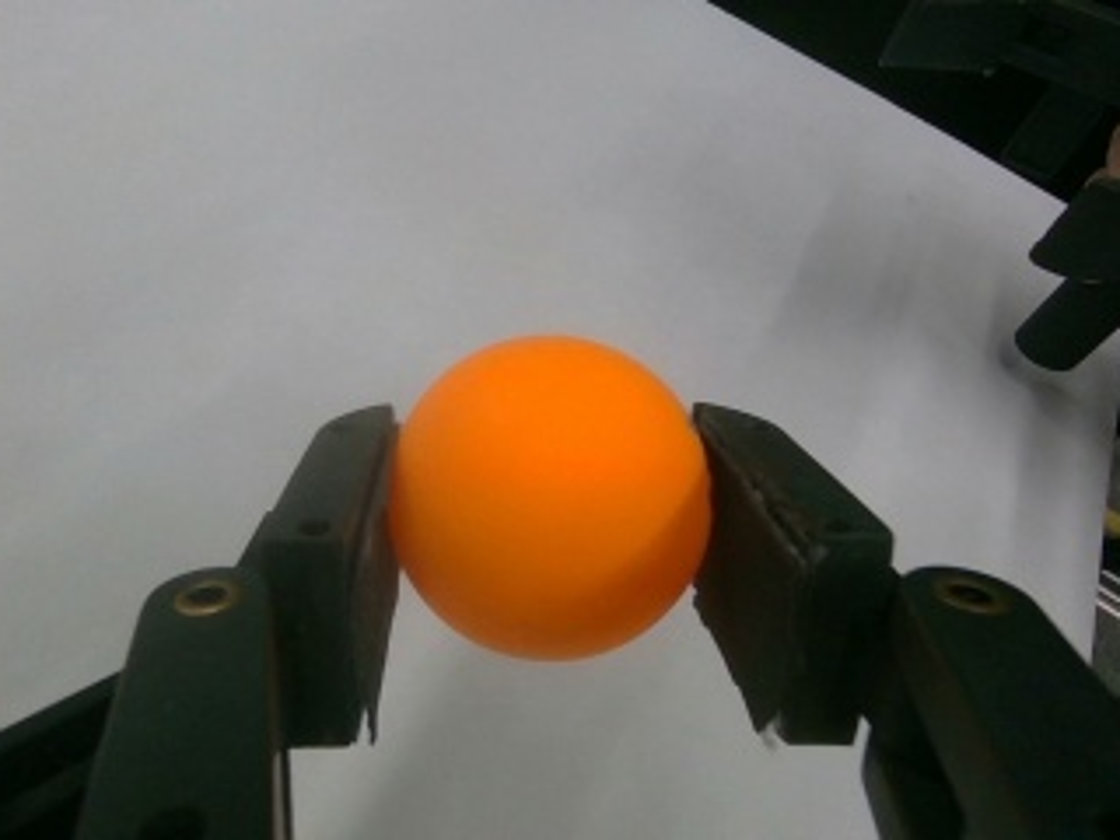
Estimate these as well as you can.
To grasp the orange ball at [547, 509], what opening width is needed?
about 3.2 cm
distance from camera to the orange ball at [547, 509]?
about 7.0 cm
